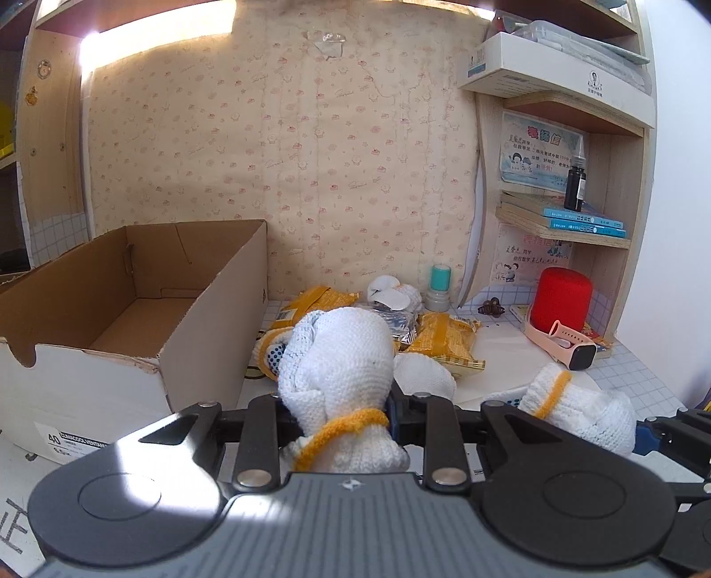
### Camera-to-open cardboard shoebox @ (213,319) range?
8.4 inches

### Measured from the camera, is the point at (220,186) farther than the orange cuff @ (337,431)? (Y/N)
Y

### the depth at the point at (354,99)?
13.9 inches

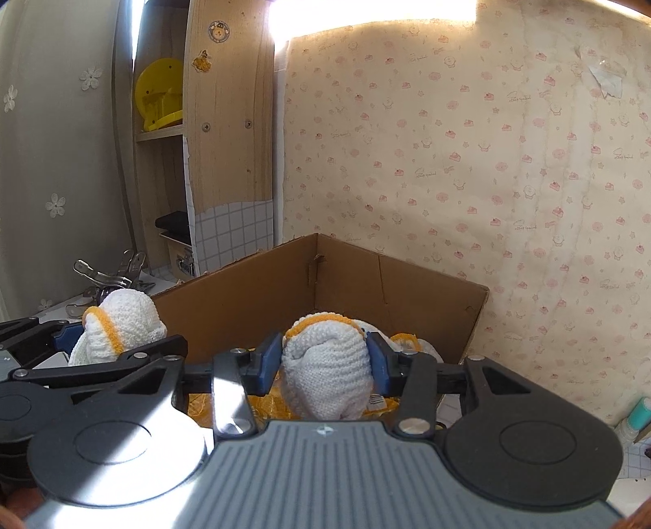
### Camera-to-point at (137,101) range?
13.5 inches

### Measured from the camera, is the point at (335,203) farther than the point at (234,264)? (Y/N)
Y

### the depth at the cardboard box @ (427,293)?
12.4 inches

